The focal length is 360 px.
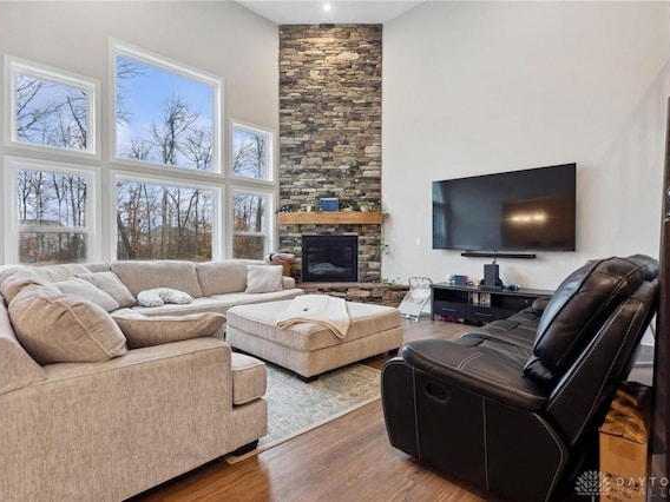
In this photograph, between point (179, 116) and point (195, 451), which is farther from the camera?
point (179, 116)

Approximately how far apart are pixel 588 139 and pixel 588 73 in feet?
2.45

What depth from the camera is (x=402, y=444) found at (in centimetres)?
175

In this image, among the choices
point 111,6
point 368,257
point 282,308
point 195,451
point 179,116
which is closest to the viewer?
point 195,451

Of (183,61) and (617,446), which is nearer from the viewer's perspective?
(617,446)

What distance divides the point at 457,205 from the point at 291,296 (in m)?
2.55

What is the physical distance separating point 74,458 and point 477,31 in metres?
6.03

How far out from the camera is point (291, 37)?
606cm

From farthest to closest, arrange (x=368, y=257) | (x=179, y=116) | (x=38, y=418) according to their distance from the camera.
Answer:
(x=368, y=257) > (x=179, y=116) > (x=38, y=418)

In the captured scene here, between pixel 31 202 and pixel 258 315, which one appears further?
pixel 31 202

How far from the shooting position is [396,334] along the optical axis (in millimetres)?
3322

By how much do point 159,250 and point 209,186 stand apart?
3.78ft

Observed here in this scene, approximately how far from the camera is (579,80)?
4.20 meters

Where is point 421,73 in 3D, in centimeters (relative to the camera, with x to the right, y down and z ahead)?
(133, -272, 559)

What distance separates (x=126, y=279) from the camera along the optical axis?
3.94 meters

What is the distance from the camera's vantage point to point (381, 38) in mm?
5999

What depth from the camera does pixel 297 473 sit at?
1684 mm

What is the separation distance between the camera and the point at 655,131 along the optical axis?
3.73m

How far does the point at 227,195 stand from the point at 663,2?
5459 millimetres

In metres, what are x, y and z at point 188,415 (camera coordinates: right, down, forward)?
(-0.63, 0.71, 1.55)

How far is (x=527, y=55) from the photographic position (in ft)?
15.1

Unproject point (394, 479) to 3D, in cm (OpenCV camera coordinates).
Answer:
(27, 103, 164)

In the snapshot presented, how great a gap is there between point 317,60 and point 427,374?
5.85m
